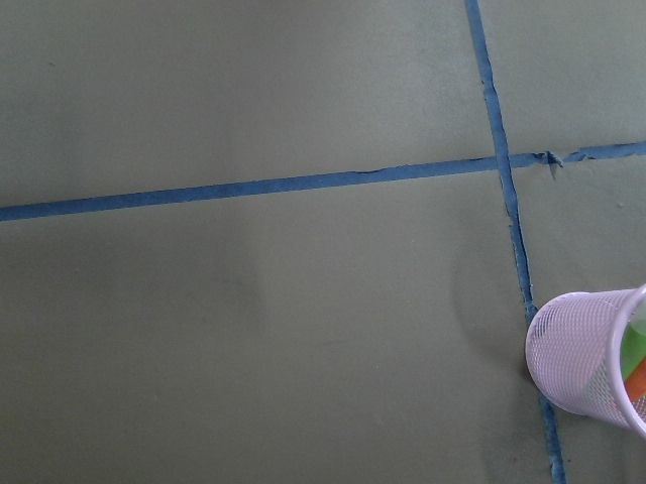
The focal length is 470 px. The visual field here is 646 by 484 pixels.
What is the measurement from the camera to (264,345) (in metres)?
0.318

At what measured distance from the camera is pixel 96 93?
34.4 cm

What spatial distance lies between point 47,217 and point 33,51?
0.128m

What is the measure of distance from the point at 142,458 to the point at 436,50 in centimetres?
35.5

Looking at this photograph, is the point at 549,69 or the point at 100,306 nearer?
the point at 100,306

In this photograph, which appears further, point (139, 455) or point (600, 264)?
point (600, 264)

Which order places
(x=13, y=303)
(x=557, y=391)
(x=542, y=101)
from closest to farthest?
1. (x=557, y=391)
2. (x=13, y=303)
3. (x=542, y=101)

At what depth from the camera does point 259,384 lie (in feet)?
1.030

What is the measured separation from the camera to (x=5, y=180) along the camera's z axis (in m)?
0.332

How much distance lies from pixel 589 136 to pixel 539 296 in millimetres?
128

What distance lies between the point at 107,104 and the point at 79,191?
0.067 m

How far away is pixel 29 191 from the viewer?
33.1 centimetres

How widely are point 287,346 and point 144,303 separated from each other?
0.102 meters

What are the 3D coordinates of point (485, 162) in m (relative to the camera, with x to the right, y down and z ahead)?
(0.118, -0.060, 0.343)

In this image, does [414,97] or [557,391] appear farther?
[414,97]

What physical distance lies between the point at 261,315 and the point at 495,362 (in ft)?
0.533

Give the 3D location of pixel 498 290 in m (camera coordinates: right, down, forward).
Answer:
(0.122, 0.032, 0.329)

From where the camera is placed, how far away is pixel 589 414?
285 mm

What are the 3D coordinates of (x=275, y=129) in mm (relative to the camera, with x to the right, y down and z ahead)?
(-35, -84, 343)

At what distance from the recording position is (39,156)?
13.19 inches

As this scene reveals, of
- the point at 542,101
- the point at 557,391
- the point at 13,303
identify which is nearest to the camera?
the point at 557,391

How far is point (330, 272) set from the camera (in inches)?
12.89

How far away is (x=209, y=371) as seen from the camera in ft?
1.032
